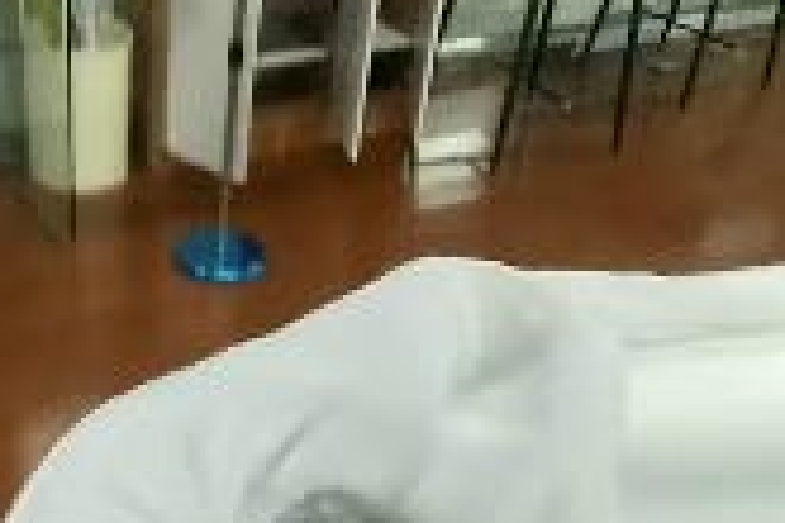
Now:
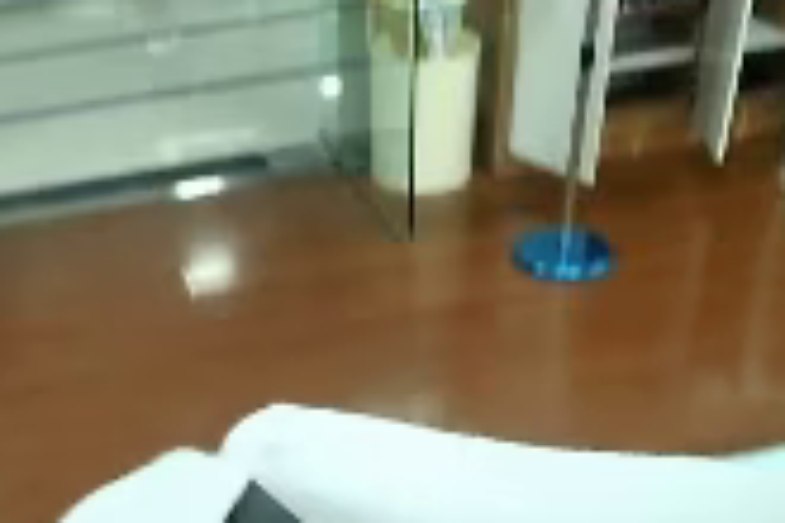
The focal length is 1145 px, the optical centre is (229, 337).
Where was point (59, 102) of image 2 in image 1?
out of view
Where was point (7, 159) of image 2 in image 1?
out of view
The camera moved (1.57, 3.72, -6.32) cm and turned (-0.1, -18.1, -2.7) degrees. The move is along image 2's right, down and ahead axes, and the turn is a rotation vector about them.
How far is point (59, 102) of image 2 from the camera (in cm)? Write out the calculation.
Same point in image 1: out of view, so can't triangulate
Estimated depth ≈ 165.5 cm
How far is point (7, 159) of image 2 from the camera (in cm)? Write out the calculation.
Same point in image 1: out of view, so can't triangulate
Estimated depth ≈ 167.6 cm
